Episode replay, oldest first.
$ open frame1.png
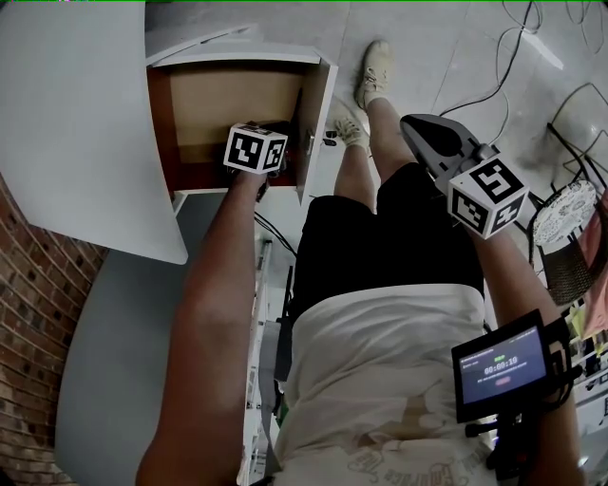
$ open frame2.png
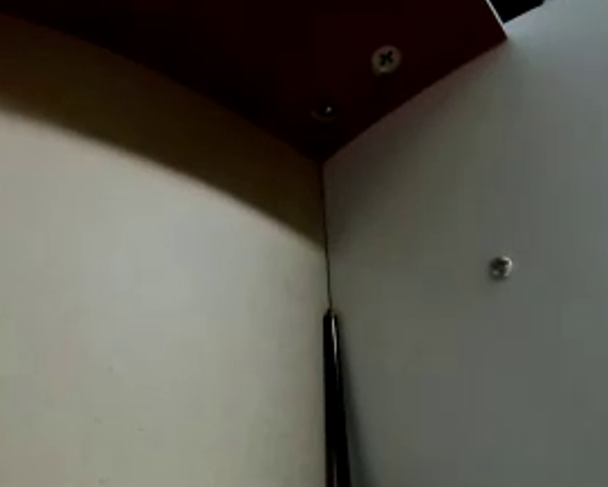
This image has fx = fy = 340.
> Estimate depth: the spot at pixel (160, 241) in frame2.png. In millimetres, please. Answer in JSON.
{"answer_mm": 105}
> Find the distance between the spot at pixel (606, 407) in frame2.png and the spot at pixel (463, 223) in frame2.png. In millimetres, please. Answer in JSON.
{"answer_mm": 67}
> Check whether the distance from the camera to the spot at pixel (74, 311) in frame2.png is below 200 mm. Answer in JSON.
{"answer": true}
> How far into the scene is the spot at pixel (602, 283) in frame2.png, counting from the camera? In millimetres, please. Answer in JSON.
{"answer_mm": 65}
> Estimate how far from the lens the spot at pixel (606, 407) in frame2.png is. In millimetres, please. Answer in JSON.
{"answer_mm": 52}
